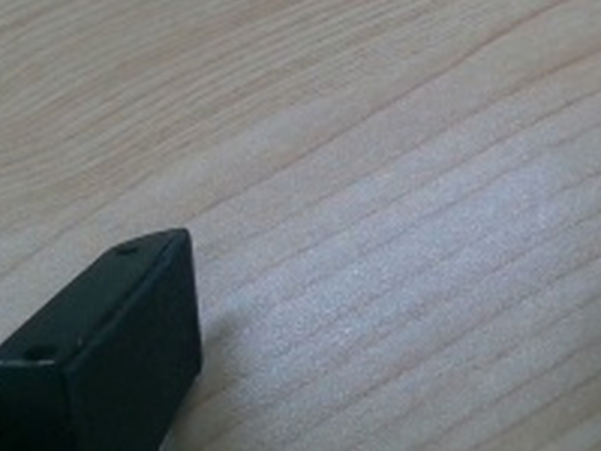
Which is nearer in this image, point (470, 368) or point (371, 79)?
point (470, 368)

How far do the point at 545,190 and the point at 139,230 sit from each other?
0.074 metres

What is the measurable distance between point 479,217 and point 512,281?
0.013 m

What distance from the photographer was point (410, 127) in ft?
0.411

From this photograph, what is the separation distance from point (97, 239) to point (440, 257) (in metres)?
0.061

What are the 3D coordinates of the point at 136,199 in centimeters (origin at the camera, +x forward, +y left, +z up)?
(12.3, 2.9, 0.5)

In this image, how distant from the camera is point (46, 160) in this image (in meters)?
0.129

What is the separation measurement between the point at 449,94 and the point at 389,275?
0.135 ft

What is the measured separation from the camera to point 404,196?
118mm

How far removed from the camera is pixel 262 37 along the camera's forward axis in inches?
5.51

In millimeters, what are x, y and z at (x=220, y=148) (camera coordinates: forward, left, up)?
(127, 15, 15)

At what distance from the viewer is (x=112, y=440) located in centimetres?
7.1

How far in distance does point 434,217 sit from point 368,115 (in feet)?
0.085

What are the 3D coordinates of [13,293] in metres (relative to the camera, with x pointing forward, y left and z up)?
(0.117, 0.048, -0.012)

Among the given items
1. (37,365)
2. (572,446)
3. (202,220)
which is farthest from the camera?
(202,220)

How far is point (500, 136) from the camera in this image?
123 millimetres

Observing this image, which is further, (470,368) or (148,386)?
(470,368)

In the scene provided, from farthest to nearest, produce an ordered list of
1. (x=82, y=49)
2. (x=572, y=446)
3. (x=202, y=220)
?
(x=82, y=49) > (x=202, y=220) > (x=572, y=446)

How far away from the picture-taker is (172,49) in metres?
0.140

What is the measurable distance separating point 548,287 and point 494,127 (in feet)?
0.112

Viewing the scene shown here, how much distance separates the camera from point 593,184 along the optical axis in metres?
0.115

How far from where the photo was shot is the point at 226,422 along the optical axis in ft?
0.337
